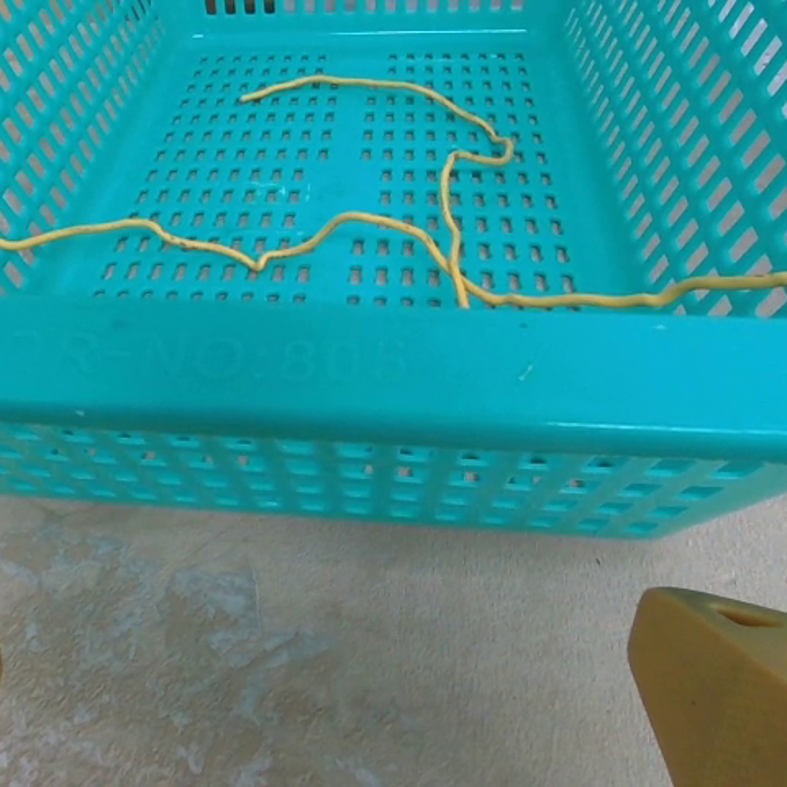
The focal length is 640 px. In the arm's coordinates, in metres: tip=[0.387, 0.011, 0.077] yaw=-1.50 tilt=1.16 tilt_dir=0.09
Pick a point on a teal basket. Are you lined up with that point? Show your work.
Teal basket: pixel (117, 368)
Going straight down, the gripper lands at: (321, 723)
Gap right in the image ≈ -0.018 m
Gap up in the image ≈ 0.012 m
Image right, in the arm's axes = (cos(yaw), sin(yaw)) = (cos(-1.50), sin(-1.50)) = (0.071, -0.997)
Image up, in the arm's axes = (-sin(yaw), cos(yaw)) = (0.997, 0.071)
Move = gap right * image right + gap up * image up = -0.018 * (0.071, -0.997) + 0.012 * (0.997, 0.071) = (0.011, 0.019) m
New position = tip + move = (0.387, 0.011) + (0.011, 0.019) = (0.398, 0.030) m
Distance to move = sqrt(0.011^2 + 0.019^2) = 0.022 m
Lined up (within 0.02 m)? 0.022 >= 0.02, so no
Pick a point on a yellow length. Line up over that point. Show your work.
Yellow length: pixel (448, 261)
Going straight down, the gripper lands at: (321, 723)
Gap right in the image ≈ 0.042 m
Gap up in the image ≈ 0.120 m
Image right, in the arm's axes = (cos(yaw), sin(yaw)) = (cos(-1.50), sin(-1.50)) = (0.071, -0.997)
Image up, in the arm's axes = (-sin(yaw), cos(yaw)) = (0.997, 0.071)
Move = gap right * image right + gap up * image up = 0.042 * (0.071, -0.997) + 0.120 * (0.997, 0.071) = (0.123, -0.033) m
New position = tip + move = (0.387, 0.011) + (0.123, -0.033) = (0.510, -0.022) m
Distance to move = sqrt(0.123^2 + (-0.033)^2) = 0.127 m
Lined up already (within 0.02 m)? 0.127 >= 0.02, so no
